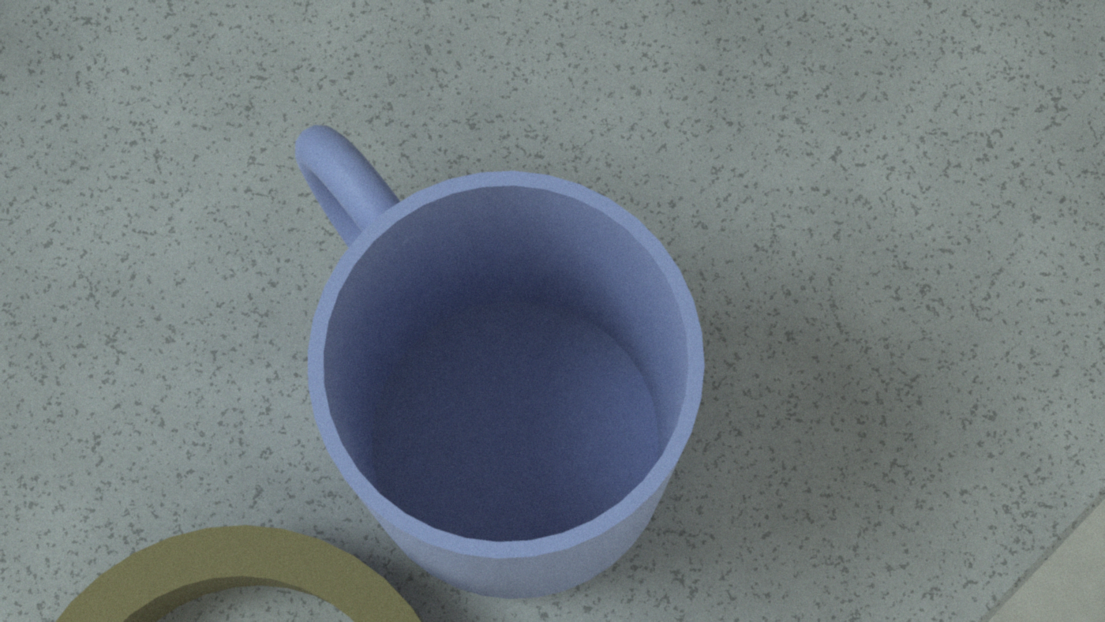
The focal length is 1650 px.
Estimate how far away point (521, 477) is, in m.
0.395
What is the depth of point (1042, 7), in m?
0.430
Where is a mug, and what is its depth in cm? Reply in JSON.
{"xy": [499, 369], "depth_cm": 40.1}
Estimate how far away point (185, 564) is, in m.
0.370
